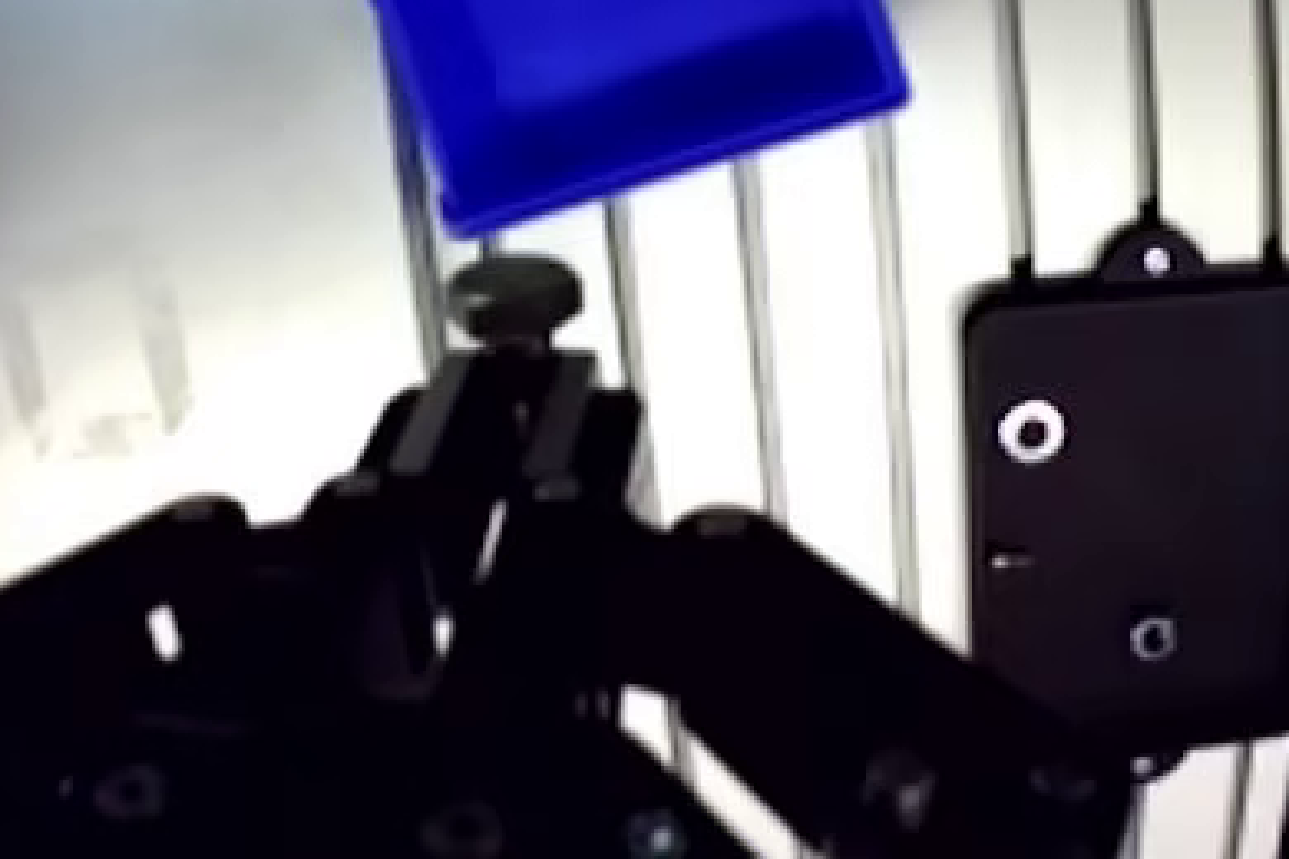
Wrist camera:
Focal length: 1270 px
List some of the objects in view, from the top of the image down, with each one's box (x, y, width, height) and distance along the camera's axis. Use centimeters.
white ring: [1130, 615, 47, 49]; 48.9 cm
metal nut: [863, 750, 76, 86]; 9.4 cm
metal nut: [93, 763, 76, 60]; 8.0 cm
metal nut: [1031, 763, 66, 43]; 9.2 cm

